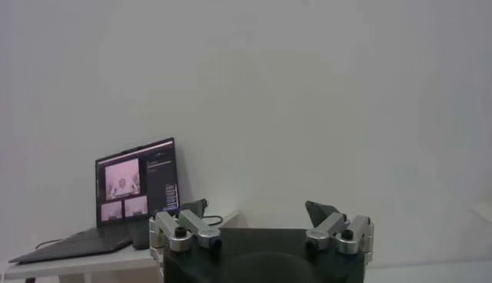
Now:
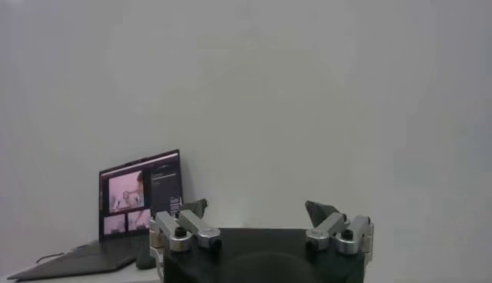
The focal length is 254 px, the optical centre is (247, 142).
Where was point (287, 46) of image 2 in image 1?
[279, 36]
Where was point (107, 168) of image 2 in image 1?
[103, 156]
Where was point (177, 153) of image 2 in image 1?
[172, 141]
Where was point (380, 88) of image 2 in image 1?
[369, 78]
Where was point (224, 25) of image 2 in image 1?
[218, 14]
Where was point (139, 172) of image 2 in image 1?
[135, 160]
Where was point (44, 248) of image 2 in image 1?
[42, 235]
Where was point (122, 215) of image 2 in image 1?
[119, 202]
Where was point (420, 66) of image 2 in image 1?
[408, 56]
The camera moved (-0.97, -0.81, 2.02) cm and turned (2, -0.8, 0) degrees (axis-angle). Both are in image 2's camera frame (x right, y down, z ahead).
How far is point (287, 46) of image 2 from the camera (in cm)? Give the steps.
In image 1: (279, 36)
Lens distortion: small
With the camera's turn undone = (279, 36) rotated by (-2, 0.8, 0) degrees = (282, 46)
Parallax in x = 282 - 287 = -5 px, too small to triangulate
Depth by eye ~ 76.4 cm
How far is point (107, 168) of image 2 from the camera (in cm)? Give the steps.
In image 1: (103, 156)
Lens distortion: small
With the camera's turn undone = (103, 156) rotated by (-2, 0.8, 0) degrees = (107, 165)
Parallax in y = 165 - 168 = -3 px, too small to triangulate
Depth by eye ~ 100.1 cm
